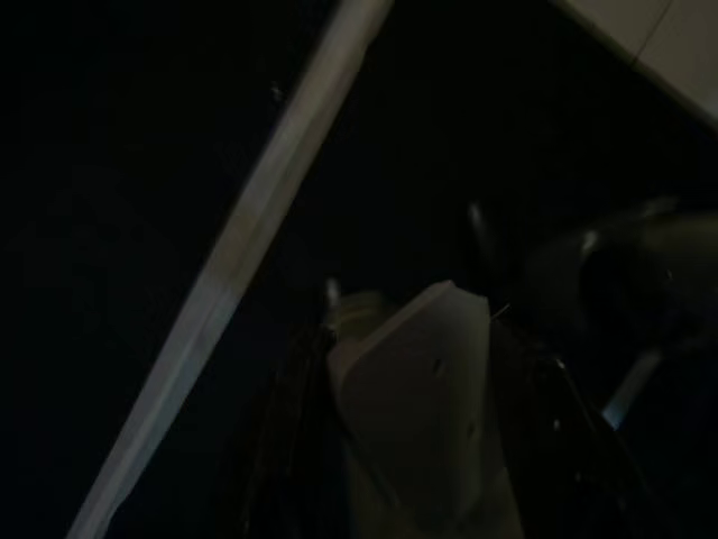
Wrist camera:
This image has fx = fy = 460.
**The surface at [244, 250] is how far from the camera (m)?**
0.572m.

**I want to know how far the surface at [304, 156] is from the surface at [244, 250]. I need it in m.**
0.140m.

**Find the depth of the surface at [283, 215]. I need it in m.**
0.578m.

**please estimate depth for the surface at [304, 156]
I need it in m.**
0.577m.

